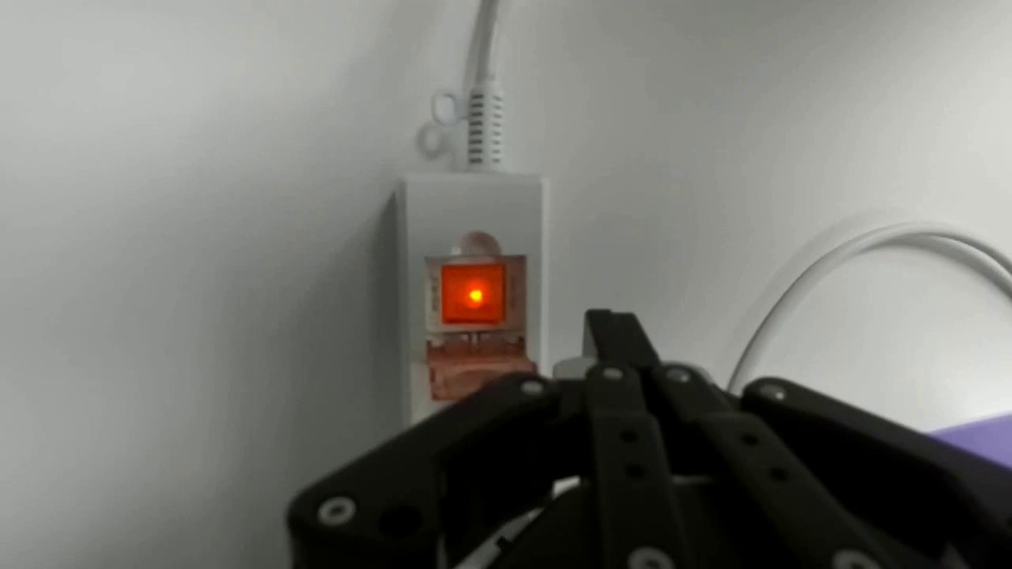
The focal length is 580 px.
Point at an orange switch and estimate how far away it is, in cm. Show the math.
Position in the image: (472, 281)
Edge pixels: (442, 293), (504, 293)
Apparent span = 504 - 442 = 62 px
Real span ≈ 2.0 cm
Depth = focal length * real span / apparent span = 580 * 2.0 / 62 = 18.7 cm
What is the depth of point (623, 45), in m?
0.221
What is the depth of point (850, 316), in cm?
25.6
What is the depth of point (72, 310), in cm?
20.0
